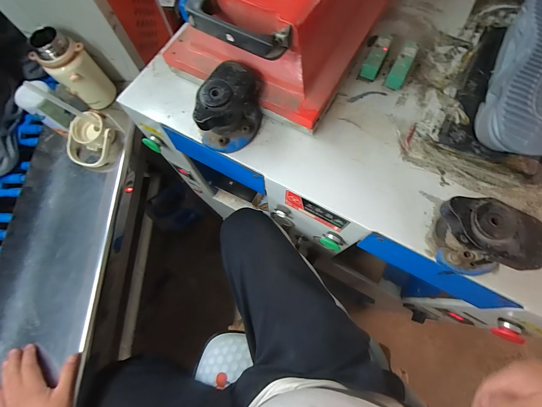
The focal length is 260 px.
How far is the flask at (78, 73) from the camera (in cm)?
58.2
